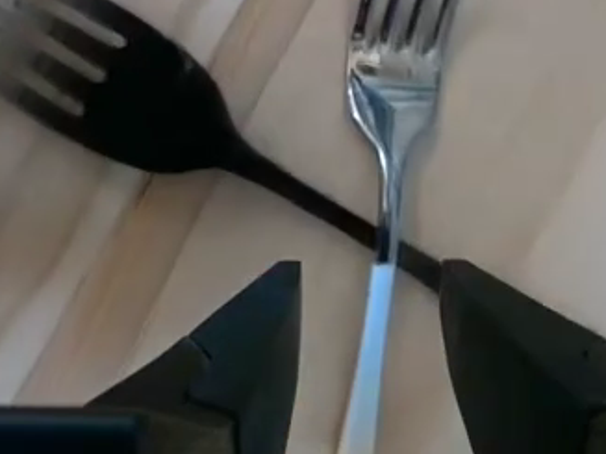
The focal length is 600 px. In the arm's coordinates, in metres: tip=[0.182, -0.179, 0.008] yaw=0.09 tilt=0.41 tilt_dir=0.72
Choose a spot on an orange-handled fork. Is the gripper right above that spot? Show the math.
Orange-handled fork: pixel (386, 199)
Spot straight below the gripper: (342, 265)
Offset right in the picture ≈ 0.009 m
Offset up in the picture ≈ 0.013 m
Picture right, in the arm's axes = (cos(yaw), sin(yaw)) = (cos(0.09), sin(0.09)) = (0.996, 0.090)
Picture up, in the arm's axes = (-sin(yaw), cos(yaw)) = (-0.090, 0.996)
Move = offset right × picture right + offset up × picture up = 0.009 × (0.996, 0.090) + 0.013 × (-0.090, 0.996) = (0.008, 0.014) m
Goal = tip + move = (0.182, -0.179) + (0.008, 0.014) = (0.190, -0.165) m
Length of the move = √(0.008² + 0.014²) = 0.016 m
Lined up (within 0.02 m)? 0.016 < 0.02, so yes
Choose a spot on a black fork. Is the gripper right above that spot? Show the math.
Black fork: pixel (101, 97)
Spot straight below the gripper: (342, 265)
Offset right in the picture ≈ -0.047 m
Offset up in the picture ≈ 0.034 m
Picture right, in the arm's axes = (cos(yaw), sin(yaw)) = (cos(0.09), sin(0.09)) = (0.996, 0.090)
Picture up, in the arm's axes = (-sin(yaw), cos(yaw)) = (-0.090, 0.996)
Move = offset right × picture right + offset up × picture up = -0.047 × (0.996, 0.090) + 0.034 × (-0.090, 0.996) = (-0.050, 0.030) m
Goal = tip + move = (0.182, -0.179) + (-0.050, 0.030) = (0.132, -0.149) m
Length of the move = √((-0.050)² + 0.030²) = 0.058 m
Lined up (within 0.02 m)? 0.058 ≥ 0.02, so no
